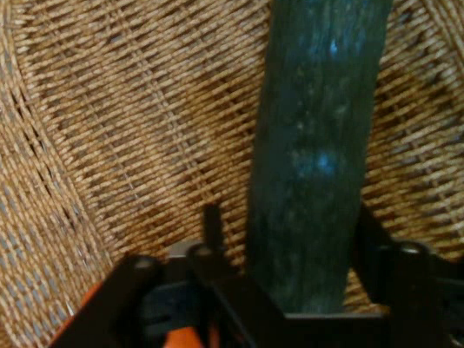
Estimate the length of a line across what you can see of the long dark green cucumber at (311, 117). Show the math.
Real span ≈ 3.9 cm
Endpoints: (258, 110), (371, 125)
Span in pixels = √((371 - 258)² + (125 - 110)²) = 114 px
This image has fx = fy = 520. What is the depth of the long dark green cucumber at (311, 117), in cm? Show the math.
Distance from the camera = focal length · real span / span in pixels = 520 · 3.9 / 114 = 17.8 cm
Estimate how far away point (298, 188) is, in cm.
17.7
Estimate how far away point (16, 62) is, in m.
0.256
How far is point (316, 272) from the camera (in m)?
0.178
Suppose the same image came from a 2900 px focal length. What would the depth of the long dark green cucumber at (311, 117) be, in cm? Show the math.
Distance from the camera = focal length · real span / span in pixels = 2900 · 3.9 / 114 = 99.2 cm
